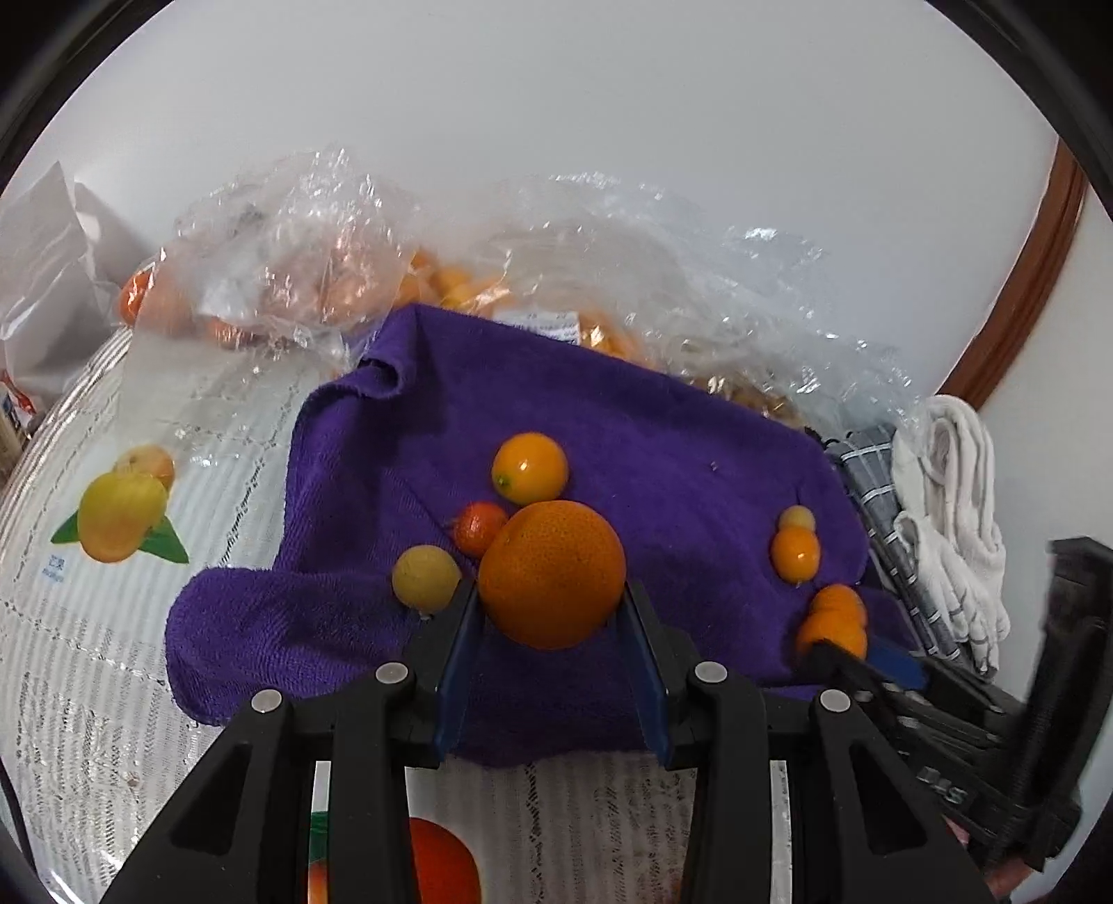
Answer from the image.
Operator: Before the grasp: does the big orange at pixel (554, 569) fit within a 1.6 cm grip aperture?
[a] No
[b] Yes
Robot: [a]
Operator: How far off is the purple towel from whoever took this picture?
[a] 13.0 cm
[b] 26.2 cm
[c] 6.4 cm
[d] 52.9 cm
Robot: [b]
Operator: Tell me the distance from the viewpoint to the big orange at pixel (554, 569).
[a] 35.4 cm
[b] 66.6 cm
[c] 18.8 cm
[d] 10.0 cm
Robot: [d]
